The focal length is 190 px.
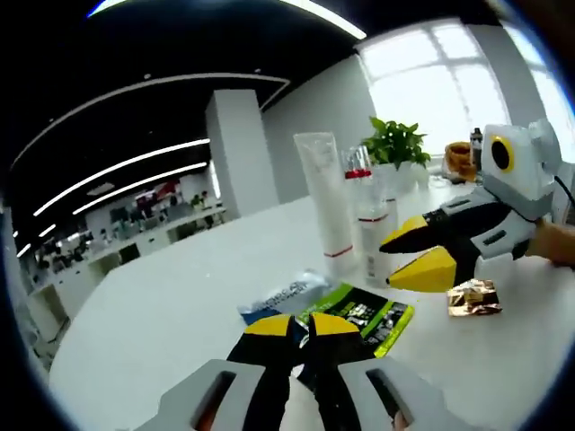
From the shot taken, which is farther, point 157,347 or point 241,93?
point 241,93

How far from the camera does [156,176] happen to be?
149.73 inches

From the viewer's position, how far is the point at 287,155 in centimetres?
334.2

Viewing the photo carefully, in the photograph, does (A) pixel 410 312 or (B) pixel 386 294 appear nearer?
(A) pixel 410 312

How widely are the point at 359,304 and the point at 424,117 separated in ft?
7.704

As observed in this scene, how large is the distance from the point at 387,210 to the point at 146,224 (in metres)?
4.350

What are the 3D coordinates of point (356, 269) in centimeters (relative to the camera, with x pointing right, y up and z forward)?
(8.3, -6.0, 25.3)

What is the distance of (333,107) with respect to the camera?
2.309 meters

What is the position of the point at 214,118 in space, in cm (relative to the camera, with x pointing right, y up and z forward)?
(-127.4, 166.0, 238.9)

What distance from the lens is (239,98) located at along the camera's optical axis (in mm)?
2407

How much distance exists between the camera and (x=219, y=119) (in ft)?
7.517

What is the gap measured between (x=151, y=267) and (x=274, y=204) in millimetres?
2558

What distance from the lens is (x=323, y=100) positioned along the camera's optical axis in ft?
7.785

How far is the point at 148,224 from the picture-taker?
3087 mm

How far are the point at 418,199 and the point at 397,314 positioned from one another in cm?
53.6

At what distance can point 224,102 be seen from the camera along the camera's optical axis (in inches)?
89.67

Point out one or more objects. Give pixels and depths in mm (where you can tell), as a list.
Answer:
- tall white tube [325,202]: 233 mm
- white table [162,305]: 242 mm
- blue-and-white sachet [283,294]: 231 mm
- green packet [359,316]: 162 mm
- gold wrapper [473,297]
- red band [358,173]

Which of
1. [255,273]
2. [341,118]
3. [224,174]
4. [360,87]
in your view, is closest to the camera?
[255,273]
